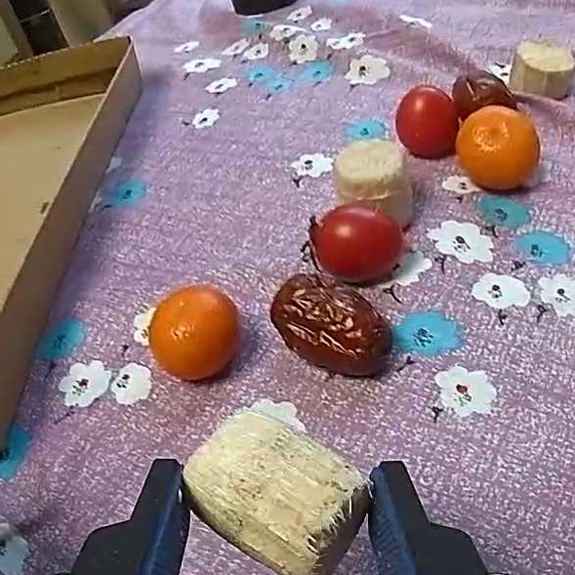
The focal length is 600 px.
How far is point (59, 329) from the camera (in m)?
0.256
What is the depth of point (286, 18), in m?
0.430
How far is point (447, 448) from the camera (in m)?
0.178
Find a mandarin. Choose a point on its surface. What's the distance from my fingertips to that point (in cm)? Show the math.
Where the fingertips would meet: pixel (279, 489), depth ≈ 12.9 cm
Mandarin: pixel (196, 325), depth ≈ 20.6 cm
Ahead = object depth - fingertip depth = 20.6 - 12.9 = 7.7 cm
Right of the fingertips ≈ -2.8 cm
Down from the fingertips ≈ -3.6 cm
Total distance = √(ahead² + right² + down²) = √(7.7² + (-2.8)² + (-3.6)²) = 8.9 cm
